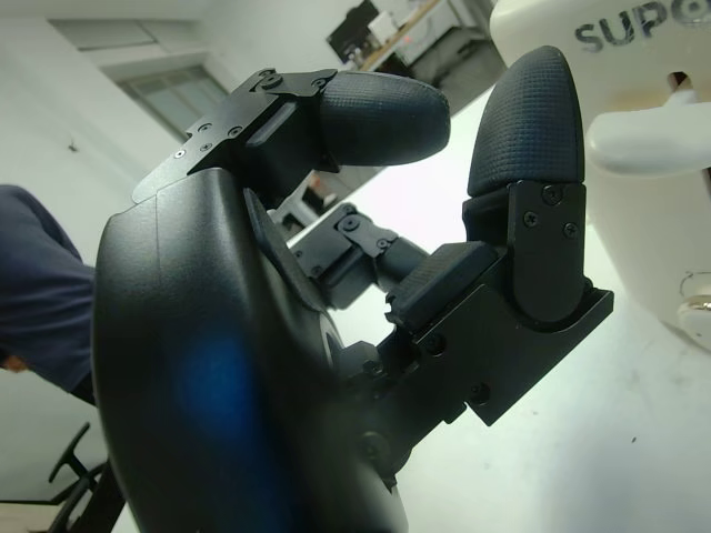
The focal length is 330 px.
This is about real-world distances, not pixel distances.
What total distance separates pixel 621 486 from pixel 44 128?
85.47 inches

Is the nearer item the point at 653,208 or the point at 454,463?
the point at 653,208

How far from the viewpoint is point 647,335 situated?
0.15 metres

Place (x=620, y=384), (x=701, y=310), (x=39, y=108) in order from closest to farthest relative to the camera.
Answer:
(x=701, y=310) < (x=620, y=384) < (x=39, y=108)

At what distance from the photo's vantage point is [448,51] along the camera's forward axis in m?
2.29

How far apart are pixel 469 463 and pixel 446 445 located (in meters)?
0.02

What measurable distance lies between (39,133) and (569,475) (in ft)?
6.99

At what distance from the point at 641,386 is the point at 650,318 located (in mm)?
36

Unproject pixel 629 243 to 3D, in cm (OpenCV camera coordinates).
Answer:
(11.1, -0.6, 12.9)

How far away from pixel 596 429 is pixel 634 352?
0.136 ft

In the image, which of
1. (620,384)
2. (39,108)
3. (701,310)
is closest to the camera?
(701,310)

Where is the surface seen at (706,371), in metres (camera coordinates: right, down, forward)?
(0.148, 0.047, 0.131)

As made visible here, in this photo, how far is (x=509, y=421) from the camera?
17.0 cm

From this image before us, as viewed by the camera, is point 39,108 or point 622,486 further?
point 39,108

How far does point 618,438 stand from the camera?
0.14 meters

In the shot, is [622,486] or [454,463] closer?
[622,486]

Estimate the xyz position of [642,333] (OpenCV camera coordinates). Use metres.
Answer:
(0.142, 0.036, 0.156)

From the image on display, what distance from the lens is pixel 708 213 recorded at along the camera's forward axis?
0.09m

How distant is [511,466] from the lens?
0.509 feet

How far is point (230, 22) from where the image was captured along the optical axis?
2646 millimetres

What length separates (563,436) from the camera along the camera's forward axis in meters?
0.15

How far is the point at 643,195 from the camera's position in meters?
0.11

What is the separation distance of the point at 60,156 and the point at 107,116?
0.35m
